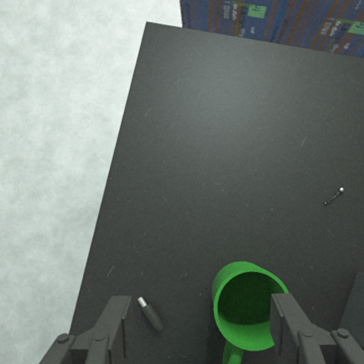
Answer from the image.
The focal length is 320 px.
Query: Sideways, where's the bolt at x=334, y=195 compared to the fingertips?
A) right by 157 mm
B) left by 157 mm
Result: A) right by 157 mm
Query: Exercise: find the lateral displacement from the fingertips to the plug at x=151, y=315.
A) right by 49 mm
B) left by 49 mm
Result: B) left by 49 mm
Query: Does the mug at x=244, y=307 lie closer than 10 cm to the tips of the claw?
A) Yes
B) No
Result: B) No
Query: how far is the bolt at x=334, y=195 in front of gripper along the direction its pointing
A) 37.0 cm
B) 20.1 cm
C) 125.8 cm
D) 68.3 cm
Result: B) 20.1 cm
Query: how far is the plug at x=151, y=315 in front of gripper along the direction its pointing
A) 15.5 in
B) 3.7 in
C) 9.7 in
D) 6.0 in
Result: D) 6.0 in
